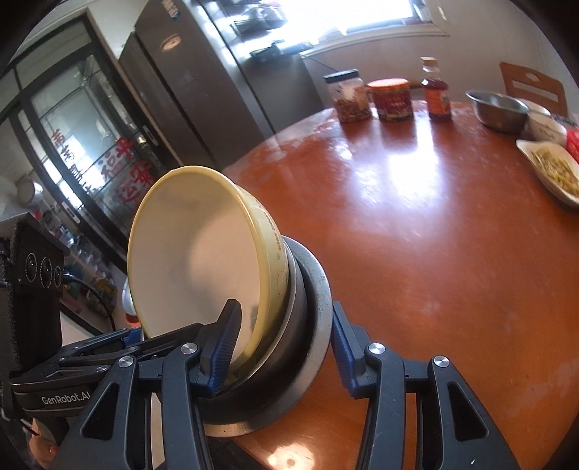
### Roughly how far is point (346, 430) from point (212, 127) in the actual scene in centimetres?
126.7 cm

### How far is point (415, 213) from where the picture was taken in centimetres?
22.7 cm

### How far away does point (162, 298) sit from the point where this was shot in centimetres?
12.9 cm

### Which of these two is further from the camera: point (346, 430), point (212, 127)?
Point (212, 127)

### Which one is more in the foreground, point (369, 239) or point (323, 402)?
Point (323, 402)

